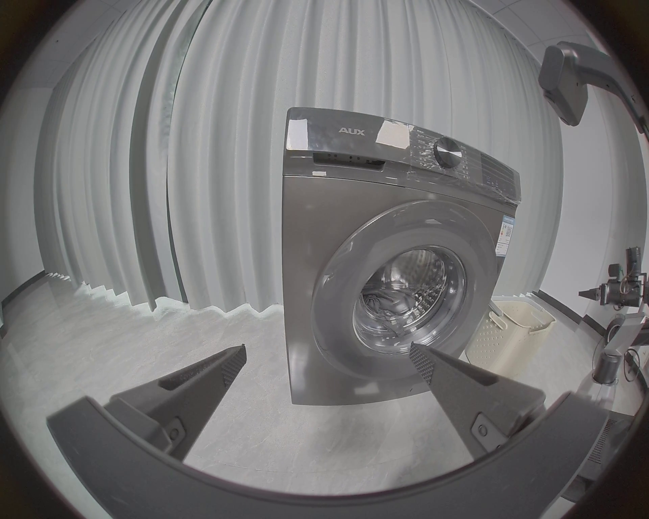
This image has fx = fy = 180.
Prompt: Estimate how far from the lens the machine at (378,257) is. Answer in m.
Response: 0.319 m

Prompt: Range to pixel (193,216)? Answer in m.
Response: 0.808 m

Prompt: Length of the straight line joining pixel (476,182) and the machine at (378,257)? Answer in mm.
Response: 276 mm

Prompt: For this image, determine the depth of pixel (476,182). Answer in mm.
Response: 280 mm

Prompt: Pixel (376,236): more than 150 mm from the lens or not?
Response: Yes

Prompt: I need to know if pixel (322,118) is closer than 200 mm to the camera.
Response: No

